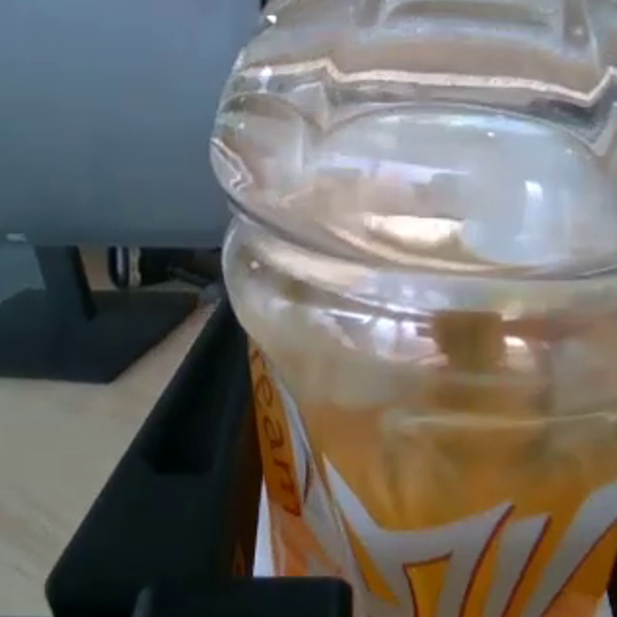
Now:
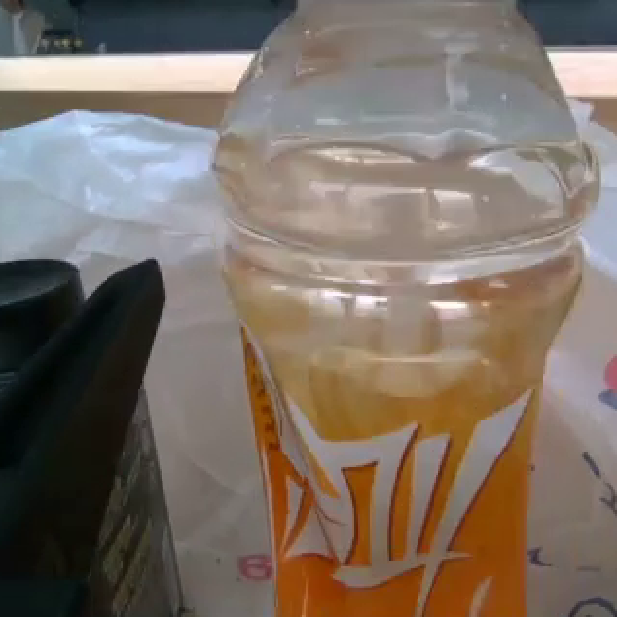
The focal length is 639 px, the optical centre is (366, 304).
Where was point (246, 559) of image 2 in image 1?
hidden
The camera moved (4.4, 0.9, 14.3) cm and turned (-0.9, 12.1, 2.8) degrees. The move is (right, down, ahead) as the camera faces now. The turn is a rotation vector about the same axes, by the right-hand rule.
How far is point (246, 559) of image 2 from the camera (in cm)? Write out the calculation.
Same point in image 1: hidden, so can't triangulate
Depth: about 26.4 cm
